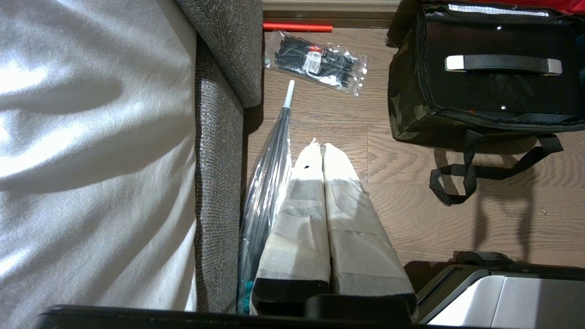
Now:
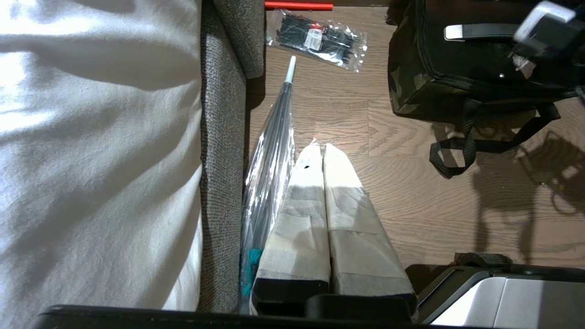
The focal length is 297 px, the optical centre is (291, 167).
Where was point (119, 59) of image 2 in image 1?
[104, 153]
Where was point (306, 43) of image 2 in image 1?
[305, 66]
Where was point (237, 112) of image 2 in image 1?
[234, 147]
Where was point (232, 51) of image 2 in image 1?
[228, 89]
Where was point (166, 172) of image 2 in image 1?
[156, 247]
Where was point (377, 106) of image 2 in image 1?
[377, 131]
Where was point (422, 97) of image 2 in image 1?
[423, 126]
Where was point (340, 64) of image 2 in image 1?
[339, 87]
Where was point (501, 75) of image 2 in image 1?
[502, 107]
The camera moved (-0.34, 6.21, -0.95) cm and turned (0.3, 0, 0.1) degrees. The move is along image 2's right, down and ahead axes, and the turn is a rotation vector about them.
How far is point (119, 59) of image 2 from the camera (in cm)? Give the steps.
Match in image 1: (104, 153)
Lens distortion: small
Corrected for the turn = (104, 153) rotated by (-0.3, 0, -0.1) degrees = (104, 155)
Disparity in y = 155 − 59 = 96 px
Pixels from centre = 155 − 167 = -12 px
Depth = (focal length × move down − pixels from centre × move ahead) ÷ disparity = (297 × 6.21 − (-12) × (-0.95)) ÷ 96 = (1844.37 − 11.4) ÷ 96 = 1832.97 ÷ 96 = 19.1 cm
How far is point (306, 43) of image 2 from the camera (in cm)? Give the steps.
Match in image 1: (305, 66)
Lens distortion: small
Corrected for the turn = (305, 66) rotated by (-0.3, 0, -0.1) degrees = (305, 68)
Disparity in y = 68 − 43 = 25 px
Pixels from centre = 68 − 167 = -99 px
Depth = (focal length × move down − pixels from centre × move ahead) ÷ disparity = (297 × 6.21 − (-99) × (-0.95)) ÷ 25 = (1844.37 − 94.05) ÷ 25 = 1750.32 ÷ 25 = 70.0 cm
